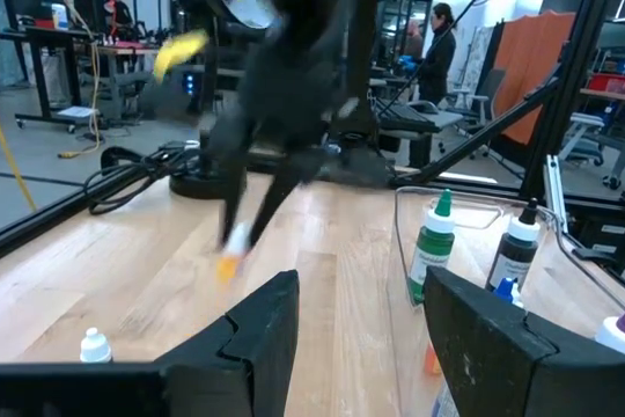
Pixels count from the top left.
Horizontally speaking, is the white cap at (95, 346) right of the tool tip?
No
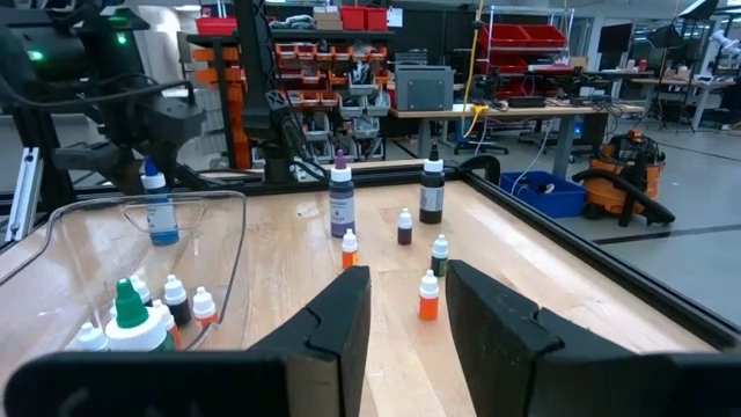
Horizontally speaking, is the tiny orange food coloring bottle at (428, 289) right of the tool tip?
Yes
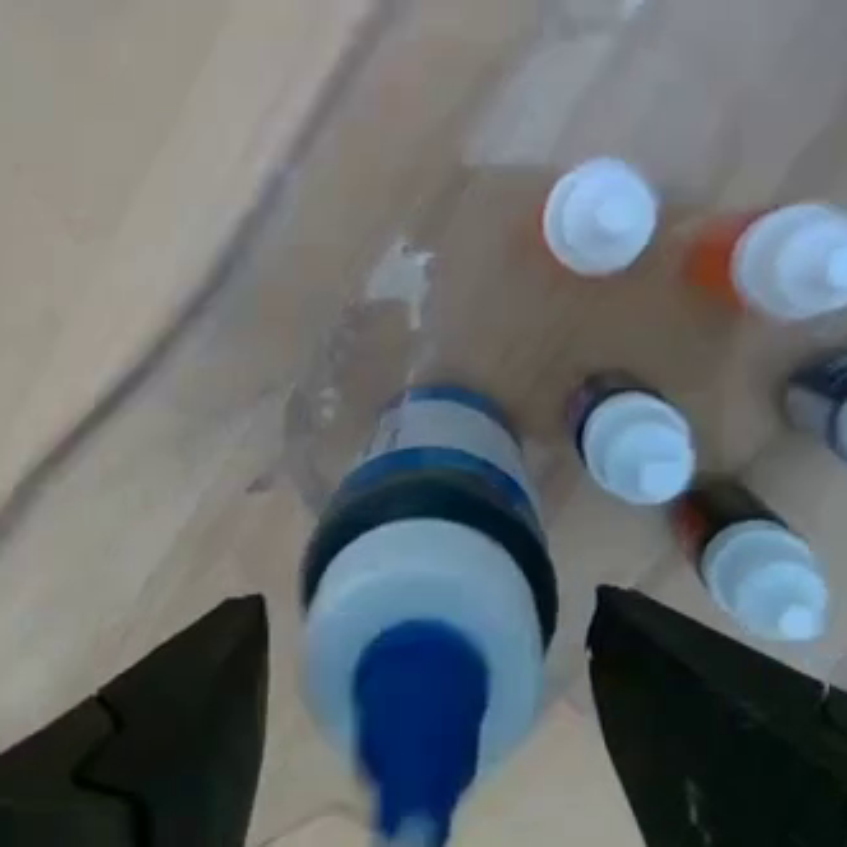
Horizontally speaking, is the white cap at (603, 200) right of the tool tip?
Yes
